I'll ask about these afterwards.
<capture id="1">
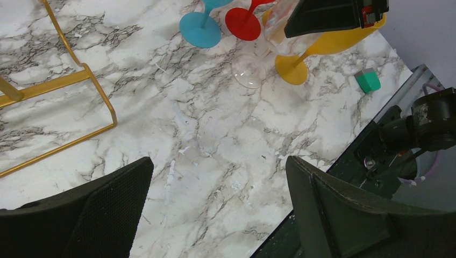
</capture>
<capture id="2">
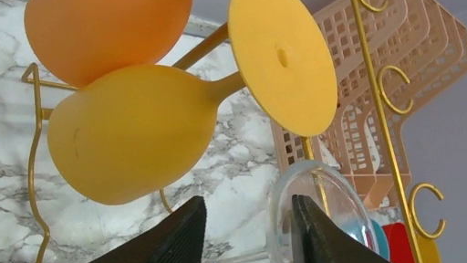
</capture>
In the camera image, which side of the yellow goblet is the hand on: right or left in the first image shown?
left

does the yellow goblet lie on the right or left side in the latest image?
left

